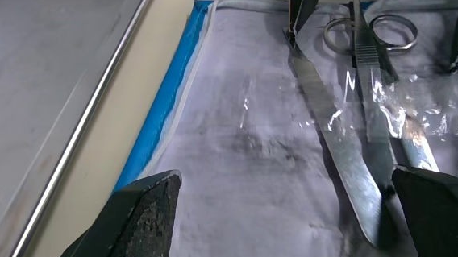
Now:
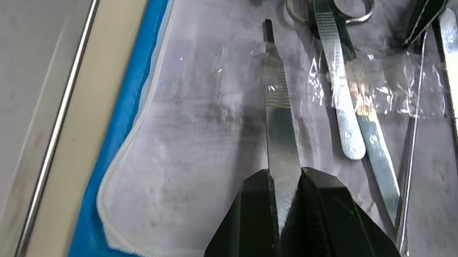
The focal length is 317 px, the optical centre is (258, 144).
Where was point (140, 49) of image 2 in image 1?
[167, 88]
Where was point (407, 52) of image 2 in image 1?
[453, 76]
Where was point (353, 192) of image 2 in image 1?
hidden
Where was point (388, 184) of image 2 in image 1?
hidden
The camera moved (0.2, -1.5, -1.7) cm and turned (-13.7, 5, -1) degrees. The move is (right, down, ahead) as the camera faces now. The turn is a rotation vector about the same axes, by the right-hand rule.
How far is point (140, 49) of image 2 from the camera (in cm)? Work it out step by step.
Same point in image 1: (167, 88)
Lens distortion: small
Without the rotation = (167, 88) rotated by (13.7, -5, 1) degrees = (129, -1)
Shift in y = -1 - 49 = -50 px
Pixels from centre = -1 - 144 = -145 px
Depth = (focal length * move down - pixels from centre * move ahead) / shift = (317 * (-1.5) - (-145) * (-1.7)) / (-50) = (-475.5 - 246.5) / (-50) = -722 / (-50) = 14.4 cm
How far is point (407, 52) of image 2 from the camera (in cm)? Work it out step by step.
Same point in image 1: (453, 76)
Lens distortion: small
Without the rotation = (453, 76) rotated by (13.7, -5, 1) degrees = (432, 0)
Shift in y = 0 - 52 = -52 px
Pixels from centre = 0 - 144 = -144 px
Depth = (focal length * move down - pixels from centre * move ahead) / shift = (317 * (-1.5) - (-144) * (-1.7)) / (-52) = (-475.5 - 244.8) / (-52) = -720.3 / (-52) = 13.9 cm
